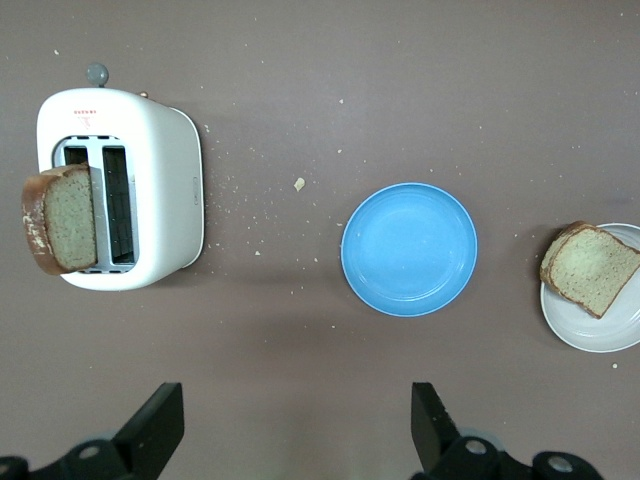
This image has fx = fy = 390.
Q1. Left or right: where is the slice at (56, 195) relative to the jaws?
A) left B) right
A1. A) left

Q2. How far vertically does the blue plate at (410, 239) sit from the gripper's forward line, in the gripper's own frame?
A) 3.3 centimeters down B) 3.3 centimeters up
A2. B) 3.3 centimeters up

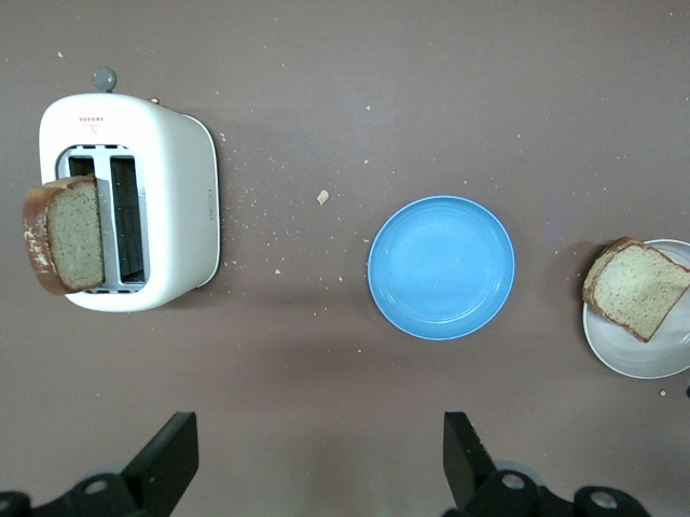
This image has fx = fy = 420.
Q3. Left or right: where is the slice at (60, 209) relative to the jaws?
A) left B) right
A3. A) left

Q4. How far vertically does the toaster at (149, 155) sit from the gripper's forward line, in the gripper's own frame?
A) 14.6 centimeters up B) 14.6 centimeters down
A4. A) 14.6 centimeters up

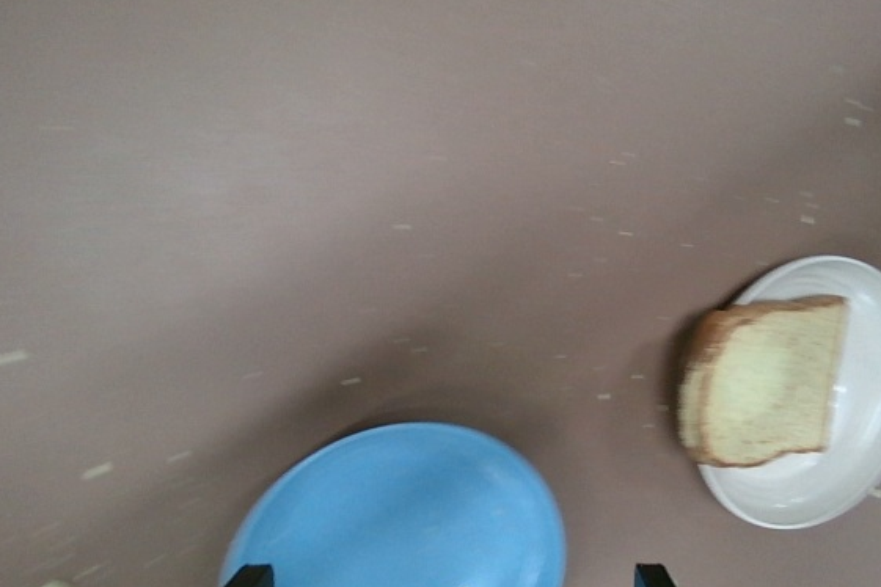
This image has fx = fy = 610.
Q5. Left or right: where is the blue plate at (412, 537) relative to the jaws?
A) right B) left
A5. B) left

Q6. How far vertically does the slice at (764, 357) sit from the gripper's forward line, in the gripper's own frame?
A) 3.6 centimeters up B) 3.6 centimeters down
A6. A) 3.6 centimeters up

